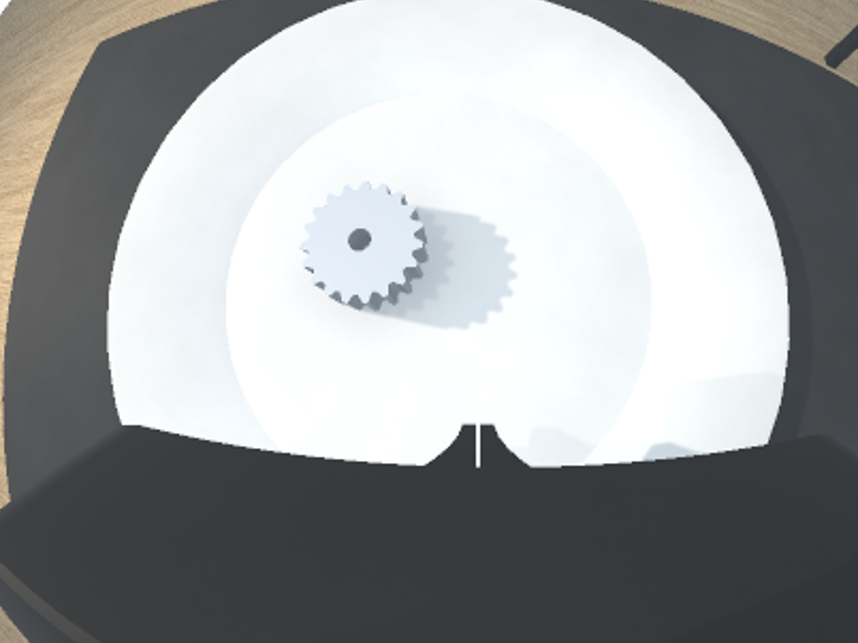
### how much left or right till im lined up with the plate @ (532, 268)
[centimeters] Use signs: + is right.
1.8

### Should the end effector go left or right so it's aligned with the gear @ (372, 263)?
left

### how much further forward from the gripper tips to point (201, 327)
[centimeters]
3.7

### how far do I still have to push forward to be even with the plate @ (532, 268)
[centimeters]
5.1

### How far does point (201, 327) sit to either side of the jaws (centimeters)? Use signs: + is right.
-10.2

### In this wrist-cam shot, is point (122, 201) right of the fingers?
no

